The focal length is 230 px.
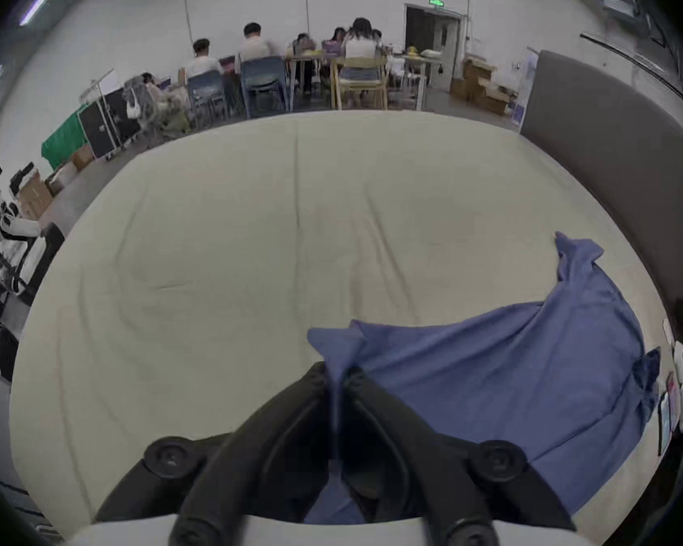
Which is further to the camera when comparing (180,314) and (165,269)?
(165,269)

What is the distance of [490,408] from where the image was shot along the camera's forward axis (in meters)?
0.16

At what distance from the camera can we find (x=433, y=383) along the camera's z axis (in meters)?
0.18

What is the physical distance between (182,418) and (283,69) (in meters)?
2.86

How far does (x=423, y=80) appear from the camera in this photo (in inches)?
77.25

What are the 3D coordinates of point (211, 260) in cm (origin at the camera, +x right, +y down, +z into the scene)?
(-20.6, -1.9, 32.9)

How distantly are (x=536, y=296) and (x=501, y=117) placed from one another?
206.65 inches

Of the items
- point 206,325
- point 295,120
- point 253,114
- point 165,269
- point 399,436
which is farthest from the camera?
point 253,114

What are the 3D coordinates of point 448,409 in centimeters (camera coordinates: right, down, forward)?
(9.3, 11.9, 16.5)

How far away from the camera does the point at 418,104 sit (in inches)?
86.87

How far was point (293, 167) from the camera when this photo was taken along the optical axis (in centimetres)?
49.2

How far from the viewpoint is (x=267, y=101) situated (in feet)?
8.26

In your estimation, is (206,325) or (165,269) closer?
(206,325)

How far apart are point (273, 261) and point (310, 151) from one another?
0.37m

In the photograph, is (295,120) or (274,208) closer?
(274,208)

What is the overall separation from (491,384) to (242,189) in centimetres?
53.2

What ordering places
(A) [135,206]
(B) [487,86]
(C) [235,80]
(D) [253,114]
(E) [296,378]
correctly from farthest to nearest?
1. (B) [487,86]
2. (D) [253,114]
3. (C) [235,80]
4. (A) [135,206]
5. (E) [296,378]

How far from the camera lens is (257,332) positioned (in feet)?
0.86

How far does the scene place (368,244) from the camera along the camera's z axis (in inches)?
13.50

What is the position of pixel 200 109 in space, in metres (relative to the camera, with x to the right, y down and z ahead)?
(-2.092, -2.427, 2.450)

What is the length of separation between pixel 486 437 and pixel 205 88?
3.48m

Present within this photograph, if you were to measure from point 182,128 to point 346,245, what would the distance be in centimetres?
406.8

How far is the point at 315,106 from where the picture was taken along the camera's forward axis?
105.29 inches
